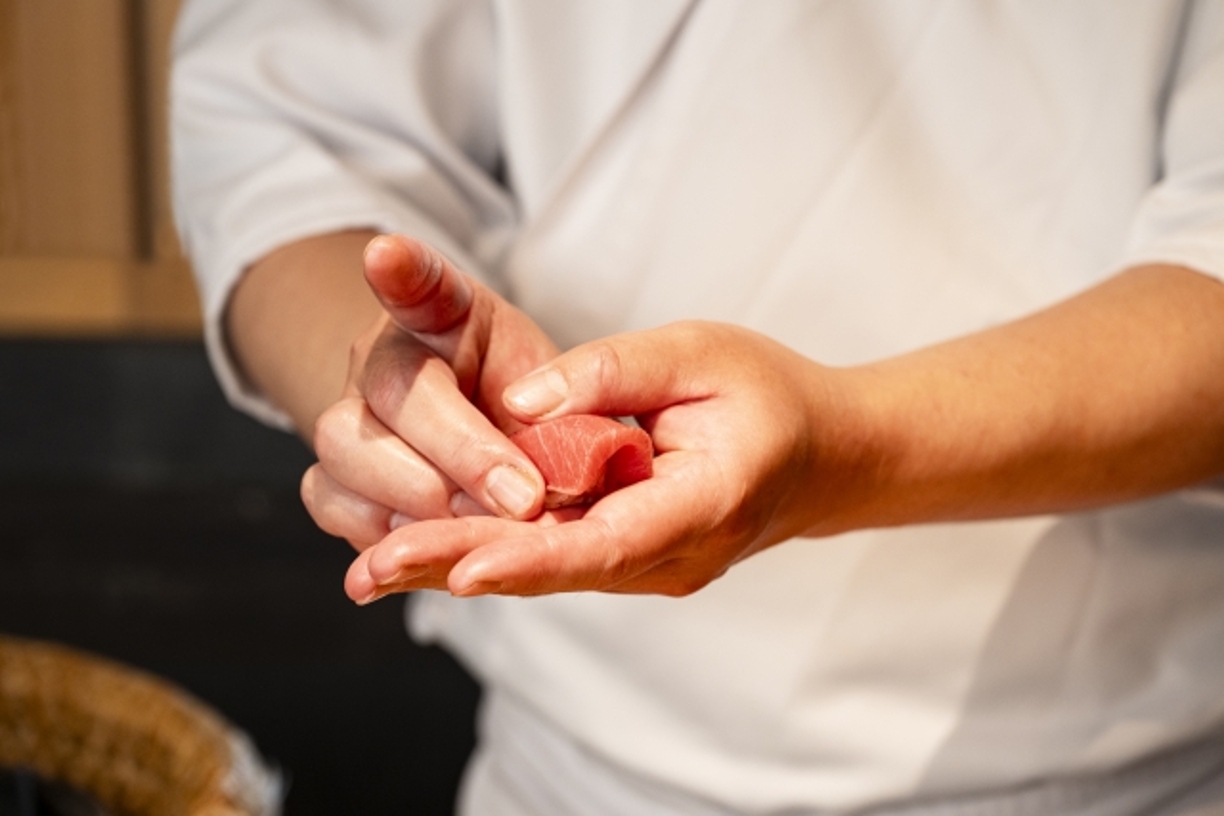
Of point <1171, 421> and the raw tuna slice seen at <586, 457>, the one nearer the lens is the raw tuna slice seen at <586, 457>.
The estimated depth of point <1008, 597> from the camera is 28 inches.
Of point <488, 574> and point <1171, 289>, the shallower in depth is point <488, 574>.
